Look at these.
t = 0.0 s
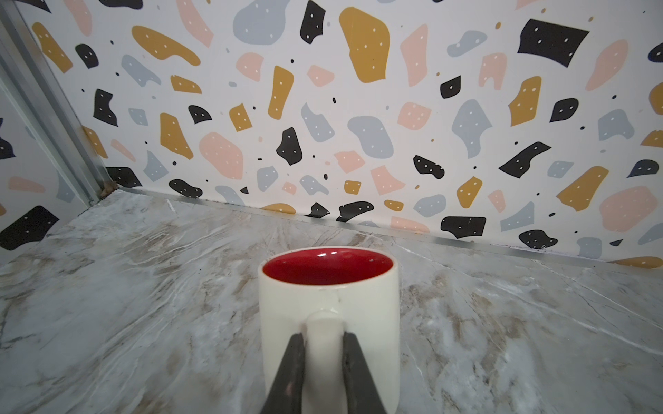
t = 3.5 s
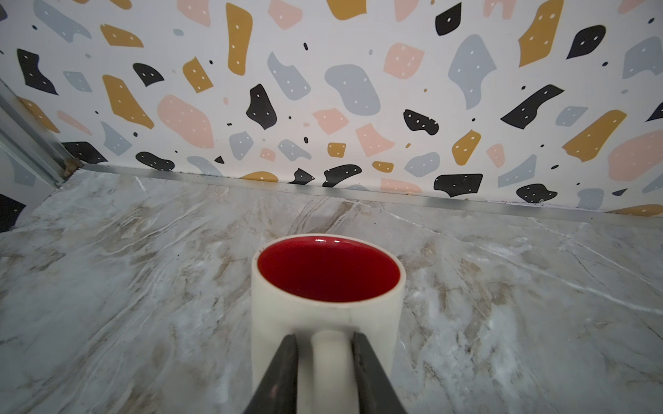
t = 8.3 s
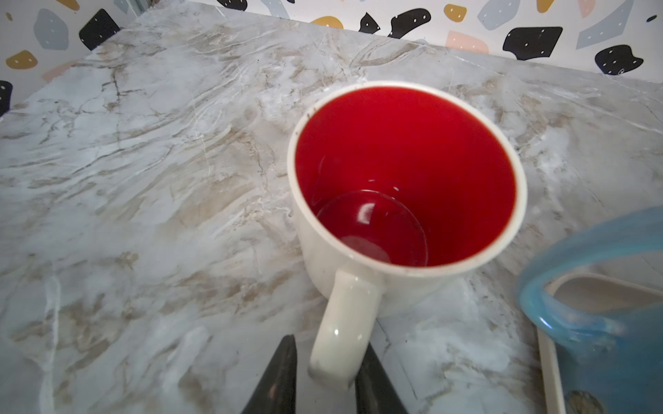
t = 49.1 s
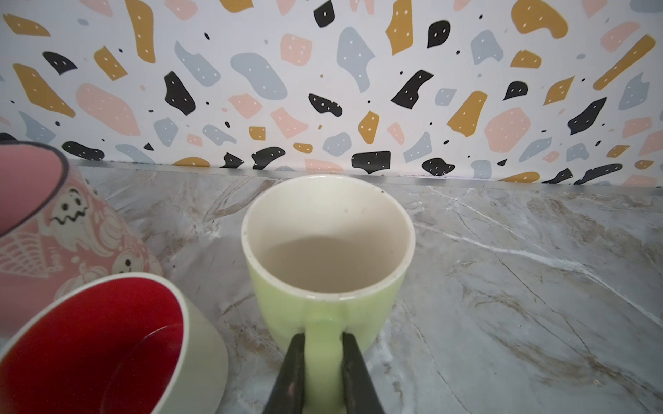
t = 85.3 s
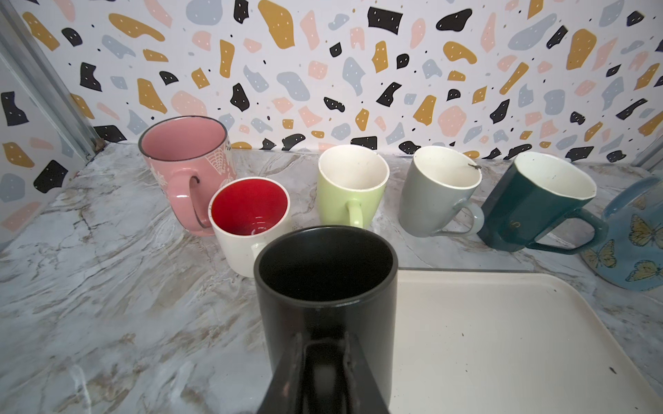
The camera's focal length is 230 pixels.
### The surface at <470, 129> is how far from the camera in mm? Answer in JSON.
{"value_mm": 482}

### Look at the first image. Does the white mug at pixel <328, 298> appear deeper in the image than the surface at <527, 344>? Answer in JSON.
{"value": false}

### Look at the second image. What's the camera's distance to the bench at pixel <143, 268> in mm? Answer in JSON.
{"value_mm": 217}

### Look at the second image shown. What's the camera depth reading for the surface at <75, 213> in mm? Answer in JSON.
{"value_mm": 254}

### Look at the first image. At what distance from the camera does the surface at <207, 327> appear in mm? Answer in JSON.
{"value_mm": 193}

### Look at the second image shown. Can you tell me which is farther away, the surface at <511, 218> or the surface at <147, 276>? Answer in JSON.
{"value": "surface at <511, 218>"}

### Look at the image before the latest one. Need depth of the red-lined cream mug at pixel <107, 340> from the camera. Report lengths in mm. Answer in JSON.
{"value_mm": 149}

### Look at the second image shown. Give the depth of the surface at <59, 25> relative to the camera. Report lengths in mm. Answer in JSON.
{"value_mm": 205}

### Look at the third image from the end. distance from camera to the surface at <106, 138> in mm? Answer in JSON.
{"value_mm": 193}

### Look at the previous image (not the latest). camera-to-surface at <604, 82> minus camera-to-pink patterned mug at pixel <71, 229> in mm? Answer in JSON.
{"value_mm": 141}

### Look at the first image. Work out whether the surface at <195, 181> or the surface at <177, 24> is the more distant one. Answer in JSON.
{"value": "surface at <195, 181>"}

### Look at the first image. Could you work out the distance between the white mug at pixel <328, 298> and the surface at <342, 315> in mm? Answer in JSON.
{"value_mm": 9}

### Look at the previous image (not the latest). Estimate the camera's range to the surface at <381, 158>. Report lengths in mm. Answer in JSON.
{"value_mm": 336}

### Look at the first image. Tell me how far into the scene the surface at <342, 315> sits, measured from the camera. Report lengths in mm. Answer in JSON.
{"value_mm": 93}

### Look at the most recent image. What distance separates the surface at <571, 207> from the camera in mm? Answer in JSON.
{"value_mm": 253}

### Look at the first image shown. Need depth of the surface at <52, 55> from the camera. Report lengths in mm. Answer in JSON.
{"value_mm": 254}

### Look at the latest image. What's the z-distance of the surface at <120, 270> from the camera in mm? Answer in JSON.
{"value_mm": 271}

